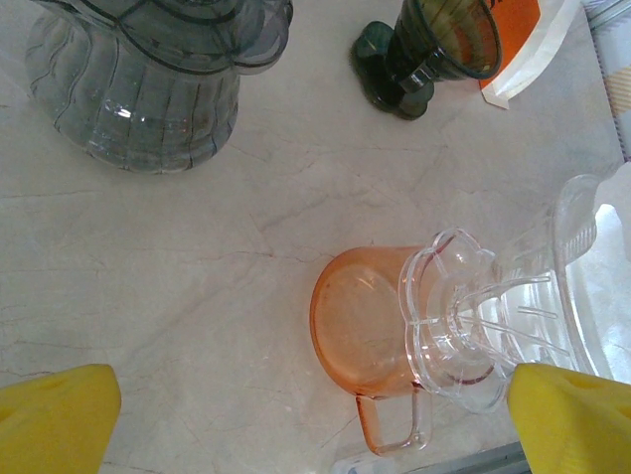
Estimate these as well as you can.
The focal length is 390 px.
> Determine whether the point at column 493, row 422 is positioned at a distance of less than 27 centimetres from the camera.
nope
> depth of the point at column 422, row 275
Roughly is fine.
The camera is 0.20 metres from the point at column 422, row 275.
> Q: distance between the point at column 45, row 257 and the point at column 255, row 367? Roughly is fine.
0.13 metres or so.
